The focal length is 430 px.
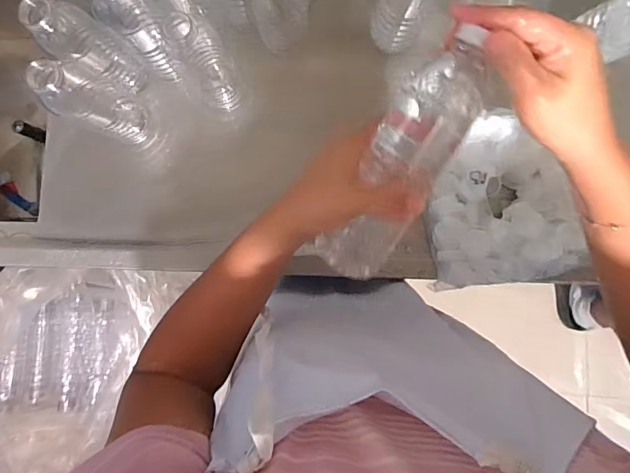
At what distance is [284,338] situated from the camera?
14.13 inches

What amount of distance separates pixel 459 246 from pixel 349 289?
14.2cm

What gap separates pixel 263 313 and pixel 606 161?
297mm

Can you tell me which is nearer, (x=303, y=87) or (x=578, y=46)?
(x=578, y=46)

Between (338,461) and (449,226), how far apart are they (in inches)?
13.34

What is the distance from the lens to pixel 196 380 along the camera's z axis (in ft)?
1.332

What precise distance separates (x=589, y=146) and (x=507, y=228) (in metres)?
0.226

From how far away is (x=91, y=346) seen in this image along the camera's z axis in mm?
855

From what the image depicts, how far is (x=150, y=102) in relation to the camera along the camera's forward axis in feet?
1.808

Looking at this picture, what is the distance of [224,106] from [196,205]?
0.143 metres

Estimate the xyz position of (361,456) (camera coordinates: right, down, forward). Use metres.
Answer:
(0.024, 0.119, 0.261)

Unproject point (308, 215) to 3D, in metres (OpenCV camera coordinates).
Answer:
(-0.007, -0.019, 0.345)

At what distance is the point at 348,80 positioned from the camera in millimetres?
628

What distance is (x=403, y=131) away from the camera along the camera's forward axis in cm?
32.4

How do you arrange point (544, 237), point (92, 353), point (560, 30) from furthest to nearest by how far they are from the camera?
point (92, 353) > point (544, 237) > point (560, 30)

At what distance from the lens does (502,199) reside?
1.836ft

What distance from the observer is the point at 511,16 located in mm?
284

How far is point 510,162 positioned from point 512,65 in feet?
0.835

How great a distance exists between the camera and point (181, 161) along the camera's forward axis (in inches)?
22.16

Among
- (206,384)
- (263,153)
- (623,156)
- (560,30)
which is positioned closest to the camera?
(560,30)

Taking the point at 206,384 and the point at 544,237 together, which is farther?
the point at 544,237

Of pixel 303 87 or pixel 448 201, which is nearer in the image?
pixel 448 201

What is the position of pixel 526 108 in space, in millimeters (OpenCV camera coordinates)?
(143, -90, 305)
